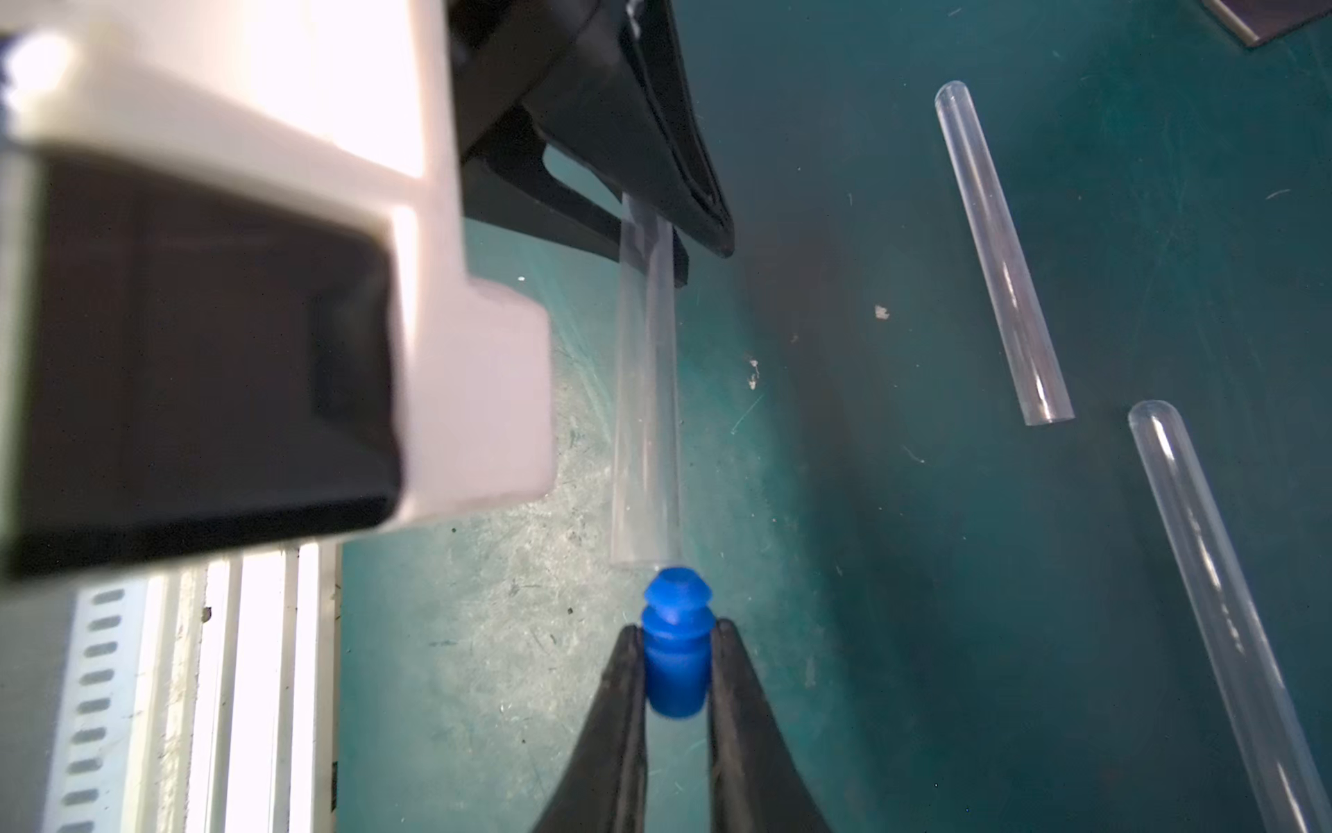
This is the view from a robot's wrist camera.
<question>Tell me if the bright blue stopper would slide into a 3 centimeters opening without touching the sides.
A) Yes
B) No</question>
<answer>A</answer>
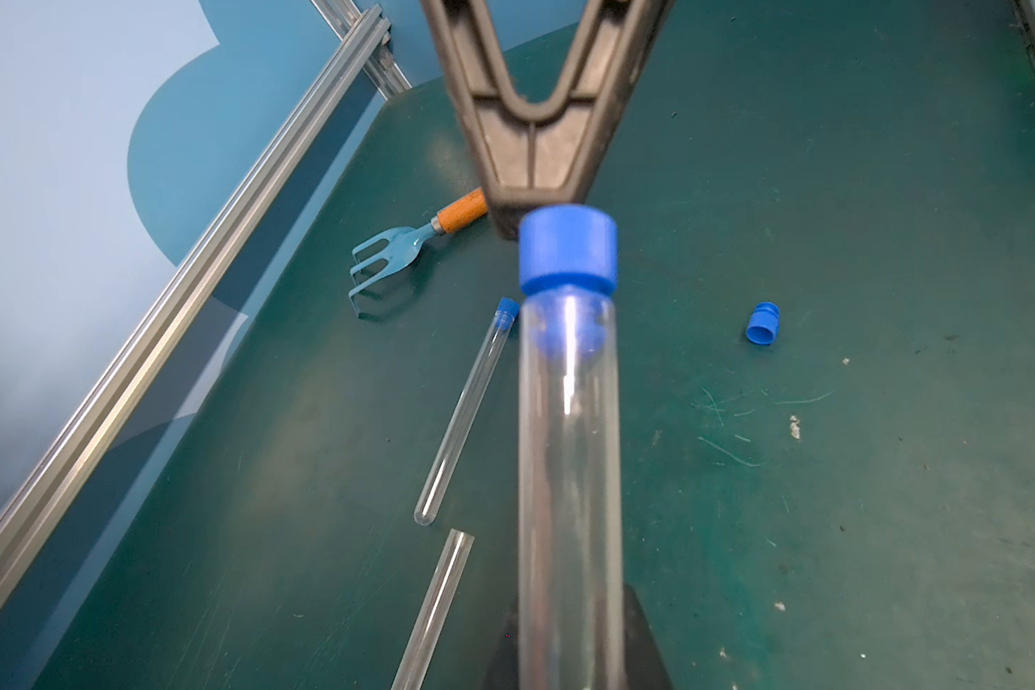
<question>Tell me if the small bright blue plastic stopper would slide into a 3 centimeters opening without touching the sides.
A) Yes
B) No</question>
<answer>A</answer>
